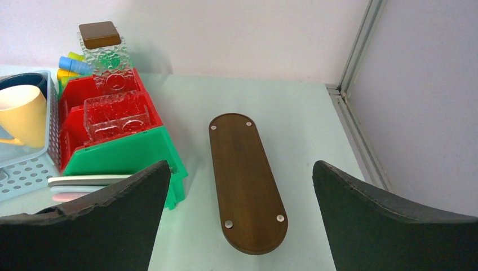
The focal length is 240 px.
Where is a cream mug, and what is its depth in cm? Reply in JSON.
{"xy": [22, 98], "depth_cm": 45.2}
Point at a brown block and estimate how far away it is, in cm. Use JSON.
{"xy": [100, 35], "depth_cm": 44.5}
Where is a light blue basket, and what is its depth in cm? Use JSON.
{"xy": [29, 164], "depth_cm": 37.6}
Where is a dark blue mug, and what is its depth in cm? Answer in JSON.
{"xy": [30, 78], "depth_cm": 53.4}
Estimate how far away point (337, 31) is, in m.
0.649
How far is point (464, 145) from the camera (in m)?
0.347
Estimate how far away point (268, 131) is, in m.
0.547
